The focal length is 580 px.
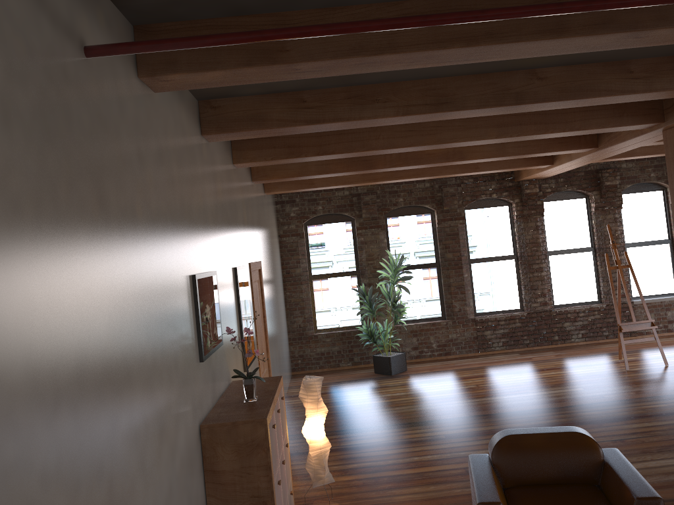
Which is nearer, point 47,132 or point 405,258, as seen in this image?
point 47,132

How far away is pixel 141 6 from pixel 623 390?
24.1 feet

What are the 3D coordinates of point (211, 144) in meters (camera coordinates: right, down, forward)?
(-1.03, -0.67, 4.80)

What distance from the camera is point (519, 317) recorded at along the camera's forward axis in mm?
10659

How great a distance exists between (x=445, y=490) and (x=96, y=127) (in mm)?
4268

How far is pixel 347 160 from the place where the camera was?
734 centimetres

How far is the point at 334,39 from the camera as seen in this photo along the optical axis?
2939 mm

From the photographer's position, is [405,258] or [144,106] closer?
[144,106]

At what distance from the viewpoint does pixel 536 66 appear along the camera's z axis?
4.39 meters

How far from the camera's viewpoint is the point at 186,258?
3.57 m

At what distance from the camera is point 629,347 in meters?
9.99

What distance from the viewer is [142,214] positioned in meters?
2.79

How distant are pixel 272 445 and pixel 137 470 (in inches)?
52.1

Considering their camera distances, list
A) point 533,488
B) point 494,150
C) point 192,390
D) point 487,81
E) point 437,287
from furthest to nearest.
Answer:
1. point 437,287
2. point 494,150
3. point 487,81
4. point 533,488
5. point 192,390

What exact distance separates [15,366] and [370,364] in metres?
9.38

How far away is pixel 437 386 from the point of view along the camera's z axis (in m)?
8.62

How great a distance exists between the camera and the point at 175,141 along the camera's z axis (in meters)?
3.58

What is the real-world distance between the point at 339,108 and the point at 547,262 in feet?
25.3

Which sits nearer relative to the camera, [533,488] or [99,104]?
[99,104]

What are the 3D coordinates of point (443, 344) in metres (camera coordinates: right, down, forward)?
(1.94, 2.16, 10.63)

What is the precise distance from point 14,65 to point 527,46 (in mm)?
2395

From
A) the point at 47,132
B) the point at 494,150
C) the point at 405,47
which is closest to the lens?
the point at 47,132

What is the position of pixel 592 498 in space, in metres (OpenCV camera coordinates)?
(1.64, 1.75, 3.74)
